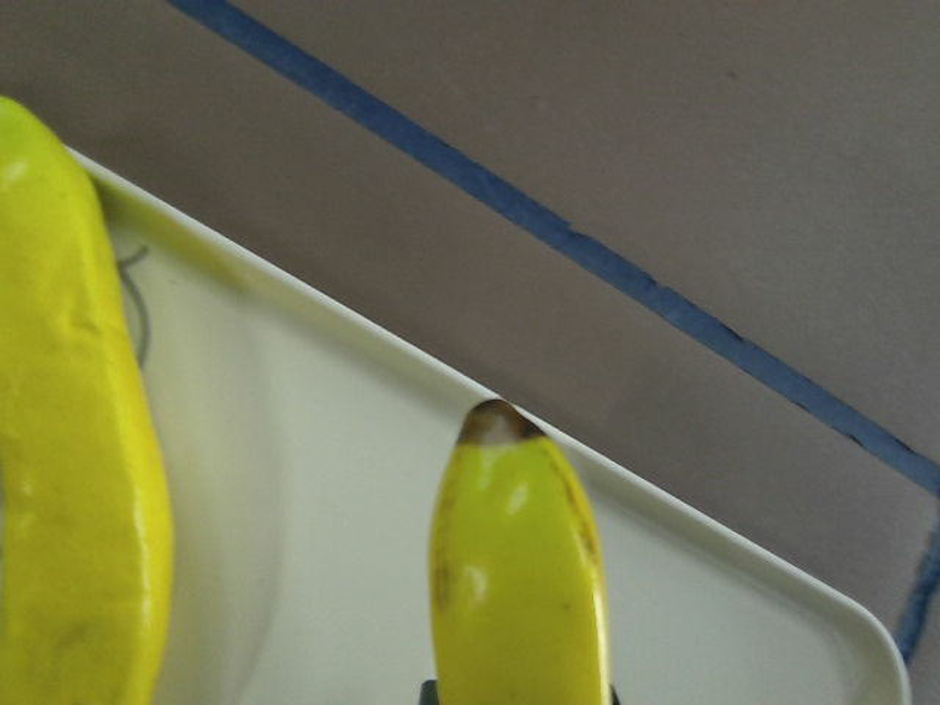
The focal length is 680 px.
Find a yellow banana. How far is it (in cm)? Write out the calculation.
Pixel: (517, 569)
Edges: (430, 556), (600, 550)
Span in pixels = √((600 - 430)² + (556 - 550)²) = 170 px
Real span ≈ 3.1 cm
Distance from the camera = focal length × real span / span in pixels = 680 × 3.1 / 170 = 12.4 cm
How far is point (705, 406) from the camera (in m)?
0.220
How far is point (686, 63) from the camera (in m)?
0.226
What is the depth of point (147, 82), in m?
0.188
